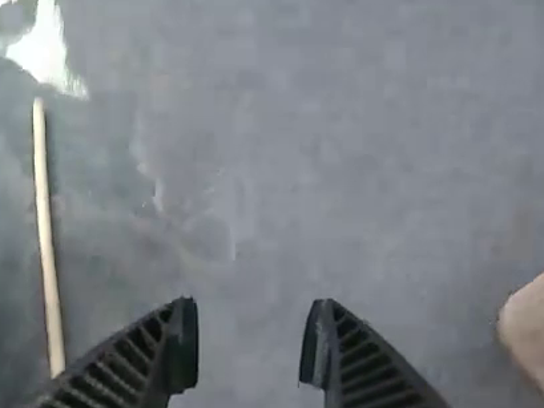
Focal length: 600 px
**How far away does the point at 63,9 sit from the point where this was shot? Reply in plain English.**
The z-distance from the camera to the point at 63,9 is 0.335 metres.

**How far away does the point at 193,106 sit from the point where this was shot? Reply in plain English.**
The z-distance from the camera to the point at 193,106 is 0.320 metres.

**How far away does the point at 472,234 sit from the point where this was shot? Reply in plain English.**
The z-distance from the camera to the point at 472,234 is 0.305 metres.

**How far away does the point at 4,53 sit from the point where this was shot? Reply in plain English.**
The z-distance from the camera to the point at 4,53 is 0.324 metres.

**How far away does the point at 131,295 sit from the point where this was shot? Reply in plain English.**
The z-distance from the camera to the point at 131,295 is 0.283 metres.

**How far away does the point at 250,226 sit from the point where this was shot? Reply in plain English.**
The z-distance from the camera to the point at 250,226 is 0.299 metres.

